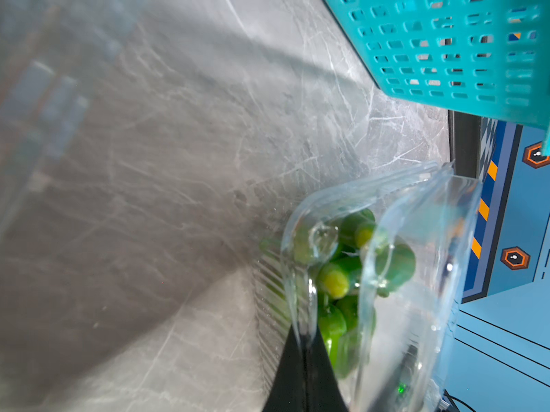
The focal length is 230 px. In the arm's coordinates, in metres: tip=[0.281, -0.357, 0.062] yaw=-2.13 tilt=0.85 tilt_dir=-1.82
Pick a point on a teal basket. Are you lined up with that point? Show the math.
Teal basket: pixel (495, 59)
Spot straight below the gripper: (246, 288)
Gap right in the picture ~ 0.082 m
Gap up in the picture ~ 0.106 m
Picture right, in the arm's axes = (cos(yaw), sin(yaw)) = (cos(-2.13), sin(-2.13)) = (-0.531, -0.848)
Picture up, in the arm's axes = (-sin(yaw), cos(yaw)) = (0.848, -0.531)
Move = gap right * picture right + gap up * picture up = 0.082 * (-0.531, -0.848) + 0.106 * (0.848, -0.531) = (0.046, -0.126) m
Goal = tip + move = (0.281, -0.357) + (0.046, -0.126) = (0.327, -0.483) m
Distance to move = sqrt(0.046**2 + (-0.126)**2) = 0.134 m
Lined up (within 0.02 m)? 0.134 >= 0.02, so no
